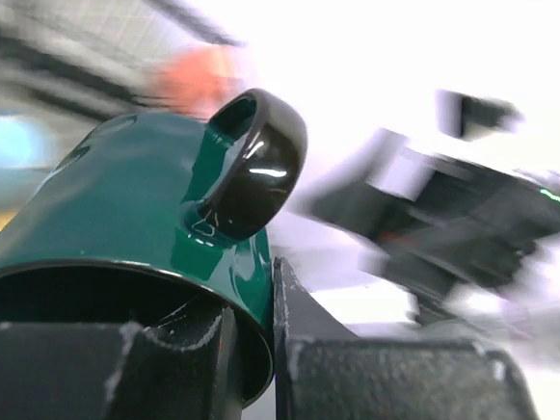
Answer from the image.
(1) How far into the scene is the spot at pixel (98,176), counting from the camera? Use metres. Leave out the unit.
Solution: 0.110
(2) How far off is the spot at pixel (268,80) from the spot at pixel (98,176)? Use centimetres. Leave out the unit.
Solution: 76.3
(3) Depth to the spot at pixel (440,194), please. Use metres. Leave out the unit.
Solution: 0.323
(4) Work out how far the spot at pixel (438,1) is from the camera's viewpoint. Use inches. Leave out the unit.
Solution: 25.7
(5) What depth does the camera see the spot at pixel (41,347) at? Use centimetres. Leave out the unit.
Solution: 3.3
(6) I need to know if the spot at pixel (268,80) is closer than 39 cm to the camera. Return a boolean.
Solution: false
